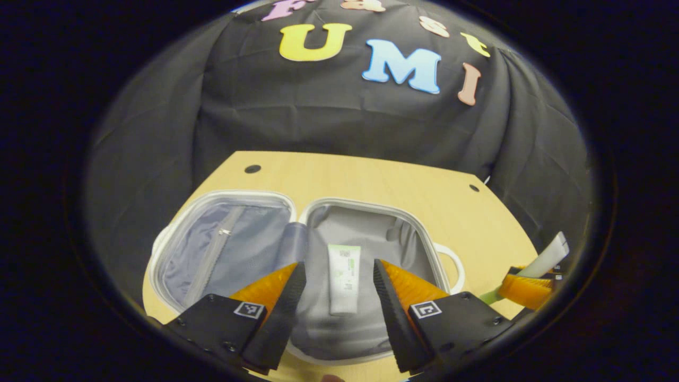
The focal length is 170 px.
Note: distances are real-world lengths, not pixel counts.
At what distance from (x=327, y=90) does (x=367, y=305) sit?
912 millimetres

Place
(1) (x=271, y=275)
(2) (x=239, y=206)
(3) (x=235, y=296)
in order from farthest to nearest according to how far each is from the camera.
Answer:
(2) (x=239, y=206)
(1) (x=271, y=275)
(3) (x=235, y=296)

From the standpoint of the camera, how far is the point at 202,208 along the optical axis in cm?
28.6

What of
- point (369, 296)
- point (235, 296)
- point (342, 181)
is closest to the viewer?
point (235, 296)

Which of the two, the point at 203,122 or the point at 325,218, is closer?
the point at 325,218

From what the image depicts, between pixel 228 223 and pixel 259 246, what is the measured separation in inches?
3.50

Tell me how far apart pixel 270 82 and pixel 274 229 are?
0.828 m

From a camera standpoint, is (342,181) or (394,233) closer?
(394,233)

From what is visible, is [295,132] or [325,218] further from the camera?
[295,132]

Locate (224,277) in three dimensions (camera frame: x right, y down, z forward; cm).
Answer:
(-18.8, 15.3, 19.7)

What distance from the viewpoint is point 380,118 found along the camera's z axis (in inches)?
30.15

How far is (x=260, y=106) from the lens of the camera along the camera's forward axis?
0.719 meters

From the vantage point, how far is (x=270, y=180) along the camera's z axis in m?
0.512

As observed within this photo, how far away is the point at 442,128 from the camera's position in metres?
0.765

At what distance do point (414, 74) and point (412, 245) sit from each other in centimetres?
81.6

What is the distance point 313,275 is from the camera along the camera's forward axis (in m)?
0.261

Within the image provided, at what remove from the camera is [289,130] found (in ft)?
2.694

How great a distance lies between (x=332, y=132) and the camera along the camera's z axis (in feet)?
2.726

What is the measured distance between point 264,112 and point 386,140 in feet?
2.240

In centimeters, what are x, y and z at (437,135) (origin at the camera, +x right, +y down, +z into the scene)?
(55.8, -38.3, 79.5)

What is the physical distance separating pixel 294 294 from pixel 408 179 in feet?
2.086

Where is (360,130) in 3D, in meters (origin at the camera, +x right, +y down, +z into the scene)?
(0.110, -0.376, 0.818)

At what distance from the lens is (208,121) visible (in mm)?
727
